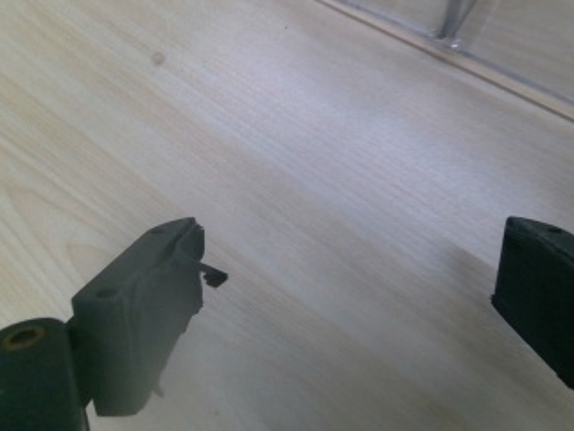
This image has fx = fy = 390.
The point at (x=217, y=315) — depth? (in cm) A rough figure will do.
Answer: 14 centimeters
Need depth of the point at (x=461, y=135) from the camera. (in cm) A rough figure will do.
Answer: 13 centimeters
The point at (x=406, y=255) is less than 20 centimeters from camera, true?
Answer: Yes
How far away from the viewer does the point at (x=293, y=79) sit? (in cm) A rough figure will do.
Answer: 15 centimeters
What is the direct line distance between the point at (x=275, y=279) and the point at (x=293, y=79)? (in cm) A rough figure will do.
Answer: 7 centimeters
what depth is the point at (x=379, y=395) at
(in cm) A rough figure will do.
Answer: 12 centimeters
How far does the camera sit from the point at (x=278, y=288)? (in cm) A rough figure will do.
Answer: 13 centimeters
